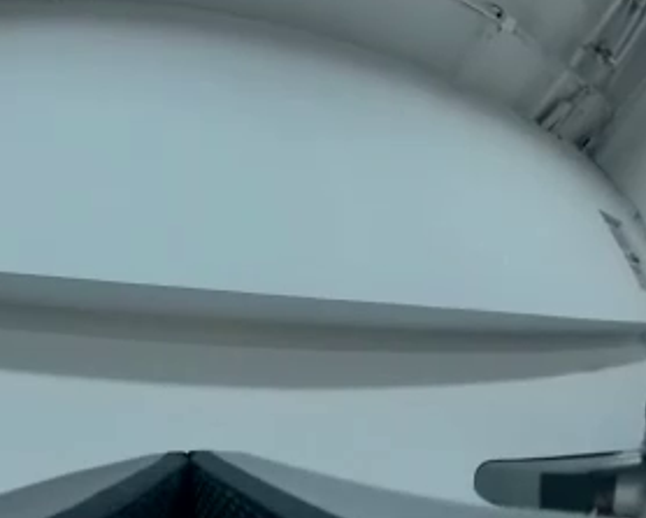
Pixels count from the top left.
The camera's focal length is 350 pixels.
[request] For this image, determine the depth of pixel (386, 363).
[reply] 35.9 in
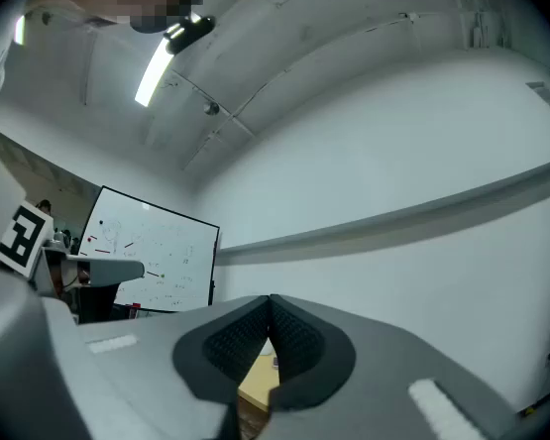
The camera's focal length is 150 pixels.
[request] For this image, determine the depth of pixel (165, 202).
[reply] 86.0 in
